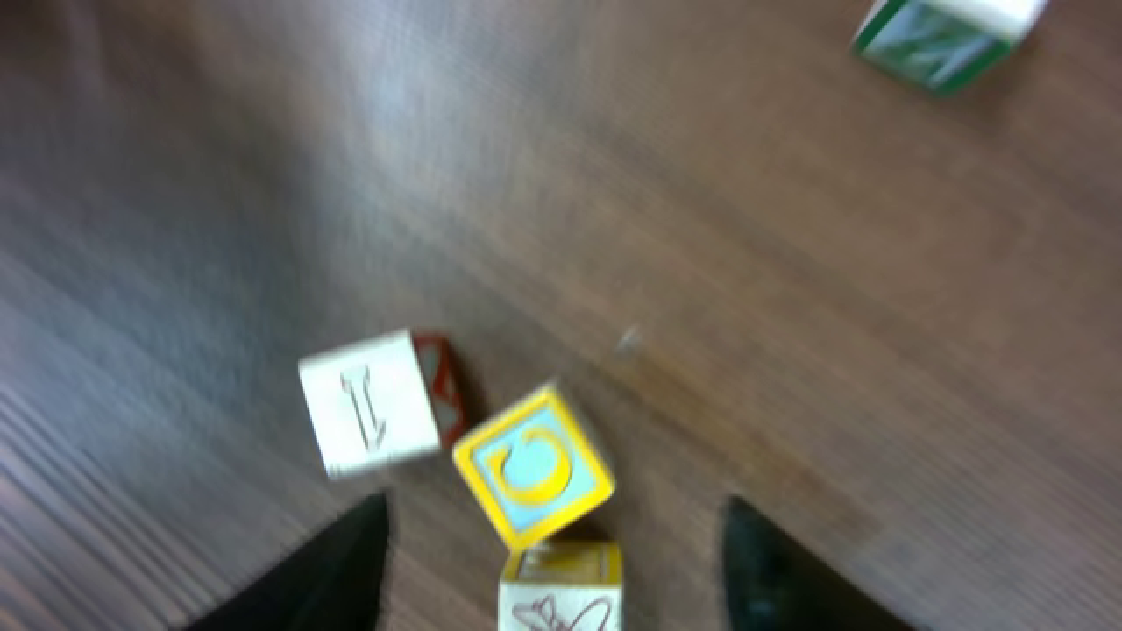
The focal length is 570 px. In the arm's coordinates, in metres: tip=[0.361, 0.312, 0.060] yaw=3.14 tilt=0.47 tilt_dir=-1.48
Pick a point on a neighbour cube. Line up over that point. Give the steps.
Neighbour cube: pixel (563, 577)
Going straight down, the gripper lands at: (563, 470)
Gap right in the image ≈ 0.000 m
Gap up in the image ≈ -0.027 m
Image right, in the arm's axes = (cos(yaw), sin(yaw)) = (cos(3.14), sin(3.14)) = (-1.000, 0.002)
Image up, in the arm's axes = (-sin(yaw), cos(yaw)) = (-0.002, -1.000)
Move = gap right × image right + gap up × image up = 0.000 × (-1.000, 0.002) + (-0.027) × (-0.002, -1.000) = (0.000, 0.027) m
Goal = tip + move = (0.361, 0.312) + (0.000, 0.027) = (0.361, 0.339) m
Distance to move = √(0.000² + 0.027²) = 0.027 m
Lined up already (within 0.02 m)? 0.027 ≥ 0.02, so no
